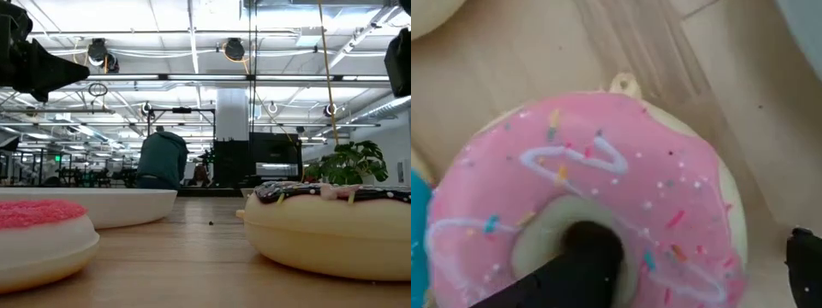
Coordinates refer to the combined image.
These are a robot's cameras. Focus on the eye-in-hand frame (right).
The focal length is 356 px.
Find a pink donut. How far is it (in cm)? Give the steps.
Pixel: (642, 202)
Edges: (454, 158), (745, 282)
Size in pixels = √((745 − 454)² + (282 − 158)²) = 316 px
Real size ≈ 8.0 cm
Distance from the camera = focal length × real size ÷ size in pixels = 356 × 8.0 ÷ 316 = 9.0 cm
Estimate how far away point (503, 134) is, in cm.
8.4
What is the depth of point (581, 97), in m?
0.086
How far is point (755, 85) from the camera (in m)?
0.105
